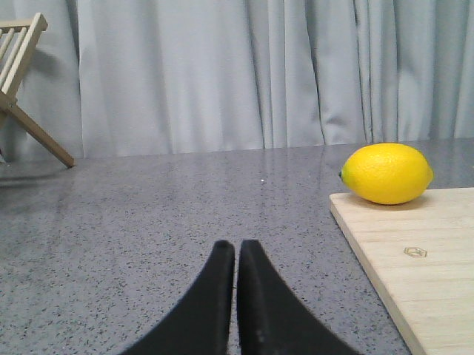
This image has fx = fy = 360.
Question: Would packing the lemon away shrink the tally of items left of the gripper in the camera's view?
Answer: no

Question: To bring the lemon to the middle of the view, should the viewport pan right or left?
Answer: right

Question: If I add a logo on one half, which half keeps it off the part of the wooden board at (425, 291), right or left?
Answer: left

